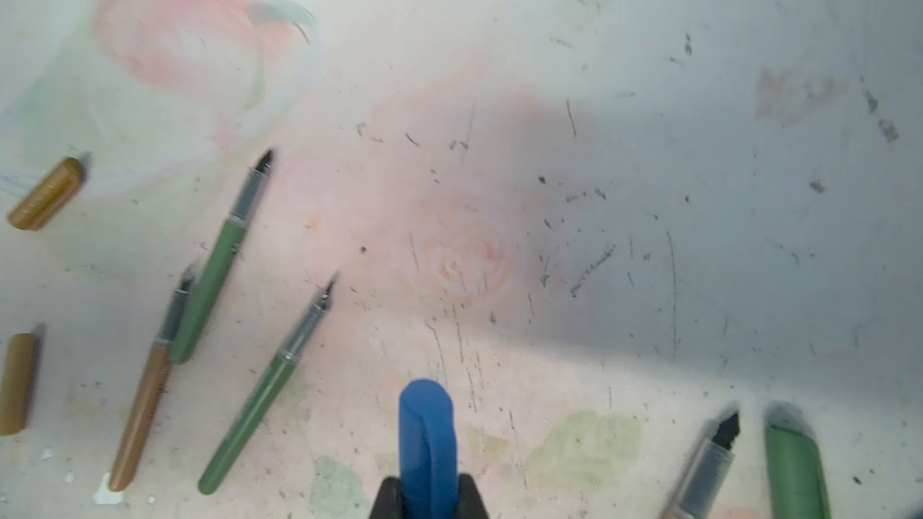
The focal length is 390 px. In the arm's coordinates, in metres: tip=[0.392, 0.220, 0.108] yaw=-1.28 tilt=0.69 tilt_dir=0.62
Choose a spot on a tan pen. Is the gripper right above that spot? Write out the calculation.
Tan pen: at (689, 504)
Where the gripper would land: (421, 492)
Gap right in the picture ≈ 0.084 m
Gap up in the picture ≈ -0.022 m
Picture right, in the arm's axes = (cos(yaw), sin(yaw)) = (cos(-1.28), sin(-1.28)) = (0.287, -0.958)
Picture up, in the arm's axes = (-sin(yaw), cos(yaw)) = (0.958, 0.287)
Move = gap right · picture right + gap up · picture up = 0.084 · (0.287, -0.958) + (-0.022) · (0.958, 0.287) = (0.003, -0.087) m
New position = tip + move = (0.392, 0.220) + (0.003, -0.087) = (0.395, 0.133) m
Distance to move = √(0.003² + (-0.087)²) = 0.087 m
Lined up (within 0.02 m)? 0.087 ≥ 0.02, so no
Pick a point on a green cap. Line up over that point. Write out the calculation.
Green cap: at (796, 511)
Where the gripper would land: (421, 492)
Gap right in the picture ≈ 0.117 m
Gap up in the picture ≈ -0.020 m
Picture right, in the arm's axes = (cos(yaw), sin(yaw)) = (cos(-1.28), sin(-1.28)) = (0.287, -0.958)
Picture up, in the arm's axes = (-sin(yaw), cos(yaw)) = (0.958, 0.287)
Move = gap right · picture right + gap up · picture up = 0.117 · (0.287, -0.958) + (-0.020) · (0.958, 0.287) = (0.014, -0.118) m
New position = tip + move = (0.392, 0.220) + (0.014, -0.118) = (0.406, 0.102) m
Distance to move = √(0.014² + (-0.118)²) = 0.119 m
Lined up to begin with (within 0.02 m)? 0.119 ≥ 0.02, so no
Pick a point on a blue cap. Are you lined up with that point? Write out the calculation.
Blue cap: at (426, 438)
Where the gripper would land: (421, 492)
Gap right in the picture ≈ 0.004 m
Gap up in the picture ≈ 0.014 m
Picture right, in the arm's axes = (cos(yaw), sin(yaw)) = (cos(-1.28), sin(-1.28)) = (0.287, -0.958)
Picture up, in the arm's axes = (-sin(yaw), cos(yaw)) = (0.958, 0.287)
Move = gap right · picture right + gap up · picture up = 0.004 · (0.287, -0.958) + 0.014 · (0.958, 0.287) = (0.015, 0.000) m
New position = tip + move = (0.392, 0.220) + (0.015, 0.000) = (0.407, 0.220) m
Distance to move = √(0.015² + 0.000²) = 0.015 m
Lined up (within 0.02 m)? 0.015 < 0.02, so yes
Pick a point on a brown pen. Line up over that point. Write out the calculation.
Brown pen: at (146, 408)
Where the gripper would land: (421, 492)
Gap right in the picture ≈ -0.178 m
Gap up in the picture ≈ 0.000 m
Picture right, in the arm's axes = (cos(yaw), sin(yaw)) = (cos(-1.28), sin(-1.28)) = (0.287, -0.958)
Picture up, in the arm's axes = (-sin(yaw), cos(yaw)) = (0.958, 0.287)
Move = gap right · picture right + gap up · picture up = -0.178 · (0.287, -0.958) + 0.000 · (0.958, 0.287) = (-0.051, 0.171) m
New position = tip + move = (0.392, 0.220) + (-0.051, 0.171) = (0.341, 0.391) m
Distance to move = √((-0.051)² + 0.171²) = 0.178 m
Lined up to begin with (within 0.02 m)? 0.178 ≥ 0.02, so no
